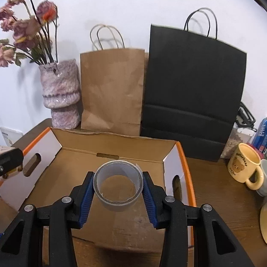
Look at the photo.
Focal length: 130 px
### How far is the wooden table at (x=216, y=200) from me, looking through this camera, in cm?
22.6 cm, roughly.

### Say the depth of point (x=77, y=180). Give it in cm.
Approximately 25.0 cm.

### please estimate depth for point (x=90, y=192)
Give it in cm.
9.1 cm or so.

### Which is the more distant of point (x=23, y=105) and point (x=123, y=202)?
The more distant is point (x=23, y=105).

